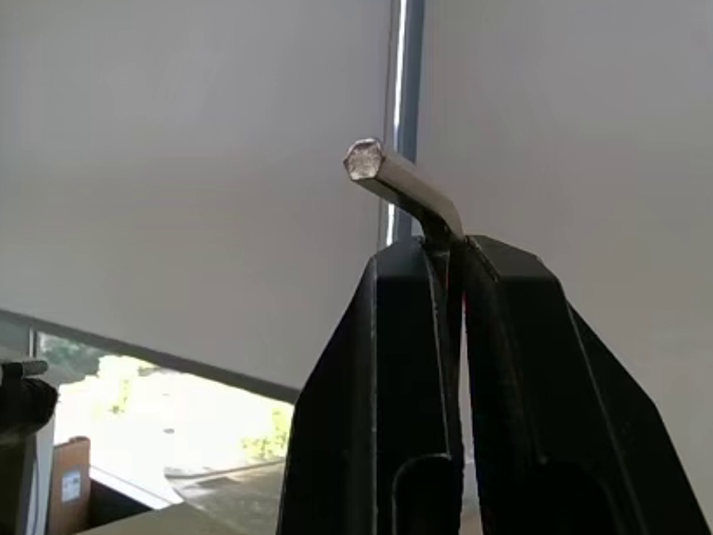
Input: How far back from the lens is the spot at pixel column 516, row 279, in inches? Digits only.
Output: 3.0
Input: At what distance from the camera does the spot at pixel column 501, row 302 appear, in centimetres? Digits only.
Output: 7.4
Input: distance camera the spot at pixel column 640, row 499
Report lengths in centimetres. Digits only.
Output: 6.1
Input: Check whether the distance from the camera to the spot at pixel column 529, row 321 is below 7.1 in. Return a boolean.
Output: True
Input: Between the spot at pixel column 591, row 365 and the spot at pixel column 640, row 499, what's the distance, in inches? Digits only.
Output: 0.5
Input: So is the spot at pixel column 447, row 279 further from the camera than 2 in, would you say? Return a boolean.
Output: True
